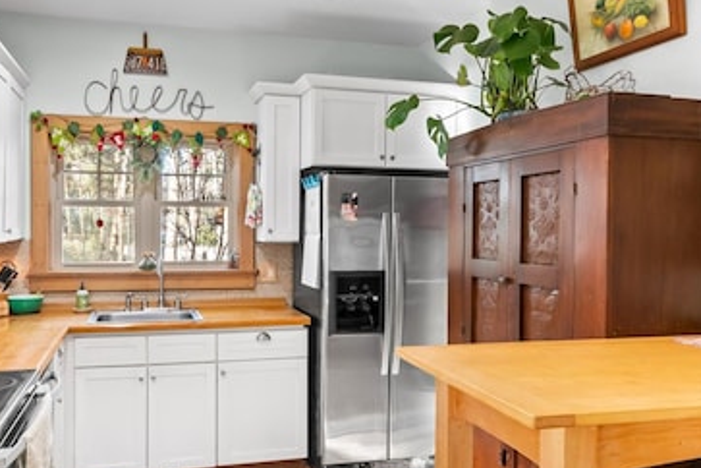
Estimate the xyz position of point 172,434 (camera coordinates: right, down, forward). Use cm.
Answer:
(-97, 109, 338)

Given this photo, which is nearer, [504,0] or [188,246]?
[504,0]

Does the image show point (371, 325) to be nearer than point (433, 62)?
Yes

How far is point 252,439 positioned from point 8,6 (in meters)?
2.84

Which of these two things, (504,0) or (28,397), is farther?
(504,0)

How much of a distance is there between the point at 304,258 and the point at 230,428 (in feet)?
3.53

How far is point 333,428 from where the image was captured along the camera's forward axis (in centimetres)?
356

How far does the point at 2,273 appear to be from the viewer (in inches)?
134

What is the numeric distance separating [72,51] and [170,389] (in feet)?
6.92

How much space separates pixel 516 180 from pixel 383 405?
1.72 m

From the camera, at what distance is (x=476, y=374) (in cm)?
150

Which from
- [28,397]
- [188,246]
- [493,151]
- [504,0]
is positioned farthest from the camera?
[188,246]

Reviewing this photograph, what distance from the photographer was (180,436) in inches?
134

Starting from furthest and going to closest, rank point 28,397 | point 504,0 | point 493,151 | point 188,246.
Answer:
point 188,246 > point 504,0 > point 493,151 > point 28,397

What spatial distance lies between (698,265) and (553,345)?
2.16 feet

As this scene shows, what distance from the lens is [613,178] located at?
6.61ft

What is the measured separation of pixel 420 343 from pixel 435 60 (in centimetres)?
198

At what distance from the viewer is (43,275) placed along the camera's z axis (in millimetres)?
3691

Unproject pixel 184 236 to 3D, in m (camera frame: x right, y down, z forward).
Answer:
(-1.08, 0.02, 4.00)

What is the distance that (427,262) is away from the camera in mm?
3720

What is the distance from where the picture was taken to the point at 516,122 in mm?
2467

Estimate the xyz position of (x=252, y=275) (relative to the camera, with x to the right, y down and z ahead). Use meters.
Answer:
(-0.65, 0.27, 4.07)

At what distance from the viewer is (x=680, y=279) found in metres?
2.12
